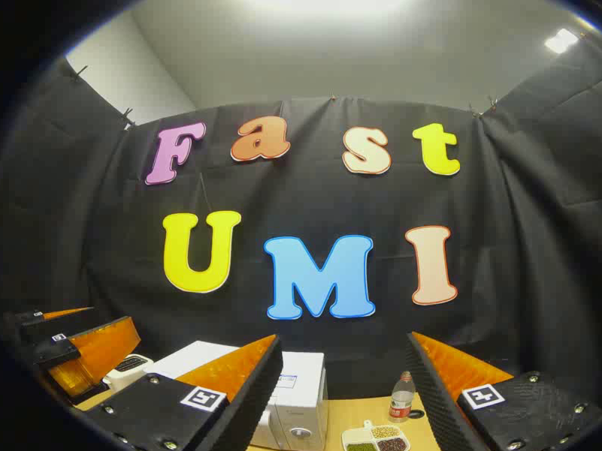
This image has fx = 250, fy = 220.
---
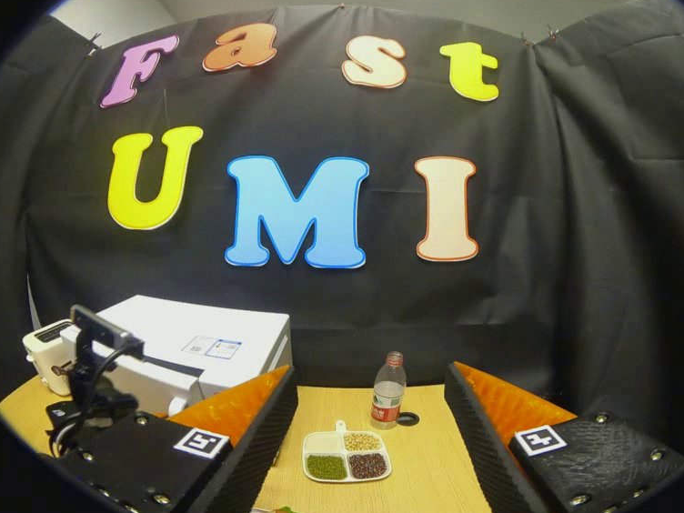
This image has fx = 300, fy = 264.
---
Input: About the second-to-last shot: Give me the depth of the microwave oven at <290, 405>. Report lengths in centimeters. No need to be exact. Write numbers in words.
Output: Thirty-two centimetres
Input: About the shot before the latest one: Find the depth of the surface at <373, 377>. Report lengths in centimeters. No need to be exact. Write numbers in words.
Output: Sixty-one centimetres
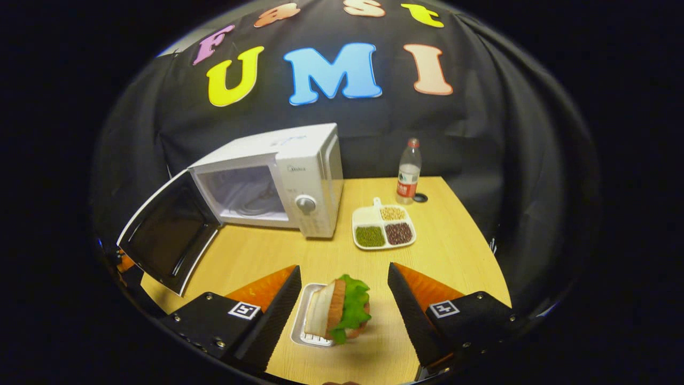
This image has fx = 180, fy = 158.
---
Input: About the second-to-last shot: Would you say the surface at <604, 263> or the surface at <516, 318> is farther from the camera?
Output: The surface at <516, 318>
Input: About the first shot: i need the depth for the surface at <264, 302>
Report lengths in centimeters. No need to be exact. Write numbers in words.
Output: Seventy-one centimetres
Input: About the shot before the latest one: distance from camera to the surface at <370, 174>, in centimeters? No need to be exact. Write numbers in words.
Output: Sixty-six centimetres
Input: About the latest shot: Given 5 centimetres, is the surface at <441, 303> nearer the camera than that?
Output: Nope
